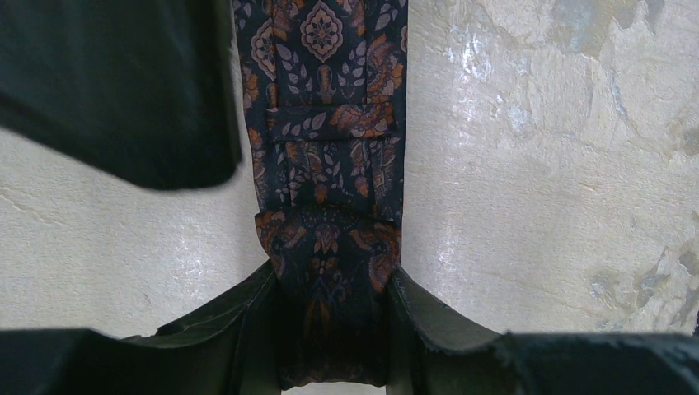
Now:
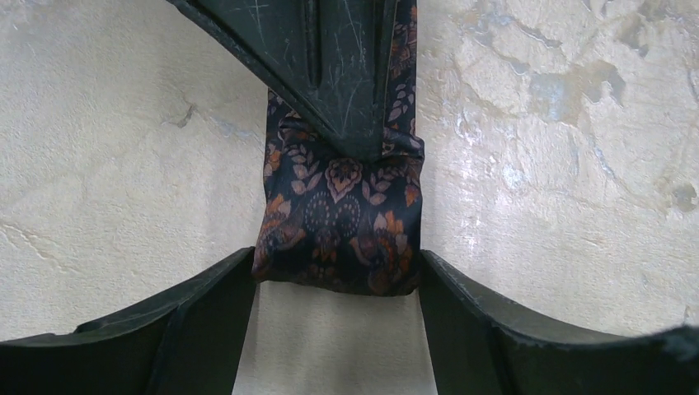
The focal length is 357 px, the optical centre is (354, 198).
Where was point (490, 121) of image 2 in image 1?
[501, 52]
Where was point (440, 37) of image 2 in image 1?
out of view
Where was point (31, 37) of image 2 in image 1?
out of view
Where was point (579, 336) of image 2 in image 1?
on the gripper
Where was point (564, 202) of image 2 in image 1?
[568, 145]
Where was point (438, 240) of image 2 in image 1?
[434, 187]
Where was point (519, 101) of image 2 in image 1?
[538, 27]
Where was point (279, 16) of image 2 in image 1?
moved
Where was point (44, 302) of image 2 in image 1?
[35, 254]
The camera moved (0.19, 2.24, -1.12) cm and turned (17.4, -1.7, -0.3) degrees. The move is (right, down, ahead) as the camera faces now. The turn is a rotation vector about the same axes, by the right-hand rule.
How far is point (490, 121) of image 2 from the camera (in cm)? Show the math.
In image 1: (501, 52)
Lens distortion: small
Corrected for the turn = (501, 52) rotated by (-17.4, 1.7, 0.3) degrees = (503, 167)
Disparity in y = 167 − 121 = 46 px
Pixels from centre = 167 − 198 = -31 px
Depth = (focal length × move down − pixels from centre × move ahead) / disparity = (357 × 2.24 − (-31) × (-1.12)) / 46 = (799.68 − 34.72) / 46 = 764.96 / 46 = 16.6 cm
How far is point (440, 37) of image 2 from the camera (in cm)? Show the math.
In image 1: out of view, so can't triangulate
Estimated depth ≈ 17.0 cm
